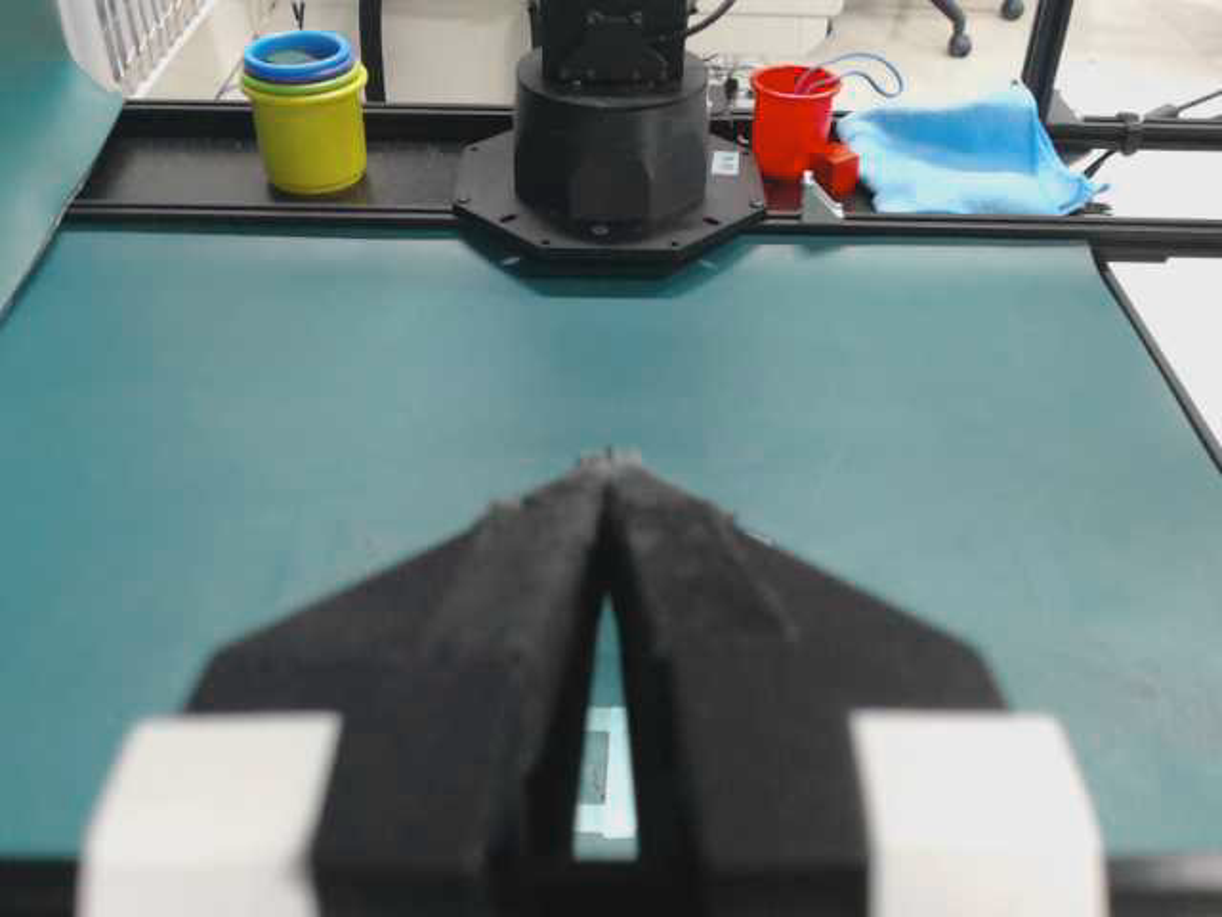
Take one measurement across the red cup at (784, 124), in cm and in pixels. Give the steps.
Actual size ≈ 5.5 cm
Edge pixels: (753, 124), (831, 124)
Apparent size = 831 − 753 = 78 px
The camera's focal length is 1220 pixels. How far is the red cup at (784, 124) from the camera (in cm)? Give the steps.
Distance from the camera = focal length × actual size / apparent size = 1220 × 5.5 / 78 = 86.0 cm
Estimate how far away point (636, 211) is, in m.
0.757
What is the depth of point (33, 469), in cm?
60.5
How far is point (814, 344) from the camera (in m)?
0.729
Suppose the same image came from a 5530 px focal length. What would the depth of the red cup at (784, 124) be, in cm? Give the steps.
Distance from the camera = focal length × actual size / apparent size = 5530 × 5.5 / 78 = 389.9 cm
